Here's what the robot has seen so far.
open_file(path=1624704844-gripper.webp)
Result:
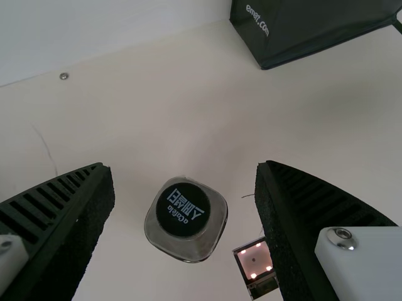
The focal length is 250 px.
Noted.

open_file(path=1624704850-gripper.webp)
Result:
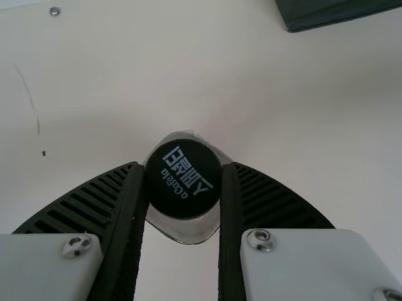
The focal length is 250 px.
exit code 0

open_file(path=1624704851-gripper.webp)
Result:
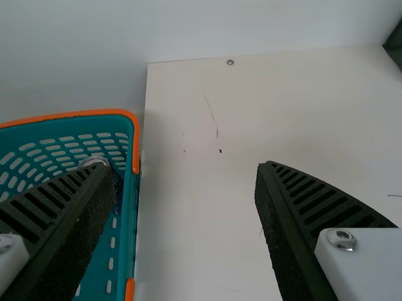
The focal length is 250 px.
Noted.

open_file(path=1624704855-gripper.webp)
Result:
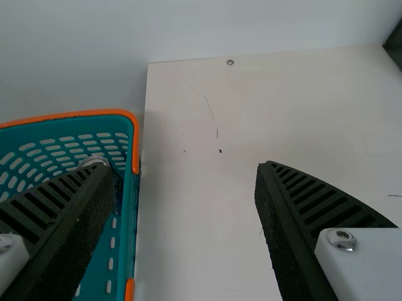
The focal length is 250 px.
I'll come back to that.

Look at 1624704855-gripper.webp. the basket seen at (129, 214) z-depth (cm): 28.5
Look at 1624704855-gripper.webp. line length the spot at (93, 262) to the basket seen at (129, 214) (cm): 24.2
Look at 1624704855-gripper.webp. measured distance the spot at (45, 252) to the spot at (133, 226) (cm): 25.6
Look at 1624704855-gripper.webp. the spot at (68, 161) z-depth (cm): 48.0
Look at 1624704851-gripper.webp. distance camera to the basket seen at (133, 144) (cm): 33.2
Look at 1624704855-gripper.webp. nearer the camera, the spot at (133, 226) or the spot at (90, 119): spot at (133, 226)
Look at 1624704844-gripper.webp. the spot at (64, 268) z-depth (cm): 7.4
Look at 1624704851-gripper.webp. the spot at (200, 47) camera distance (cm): 48.1
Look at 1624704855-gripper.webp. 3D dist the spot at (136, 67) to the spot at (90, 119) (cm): 17.1
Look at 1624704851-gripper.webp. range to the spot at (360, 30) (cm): 47.1
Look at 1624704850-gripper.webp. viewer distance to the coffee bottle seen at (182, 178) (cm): 12.0
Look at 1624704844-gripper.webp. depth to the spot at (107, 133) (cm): 37.1
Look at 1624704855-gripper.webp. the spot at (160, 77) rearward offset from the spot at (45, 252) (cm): 41.5
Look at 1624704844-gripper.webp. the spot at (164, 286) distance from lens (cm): 29.7
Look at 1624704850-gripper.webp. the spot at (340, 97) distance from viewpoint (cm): 33.0
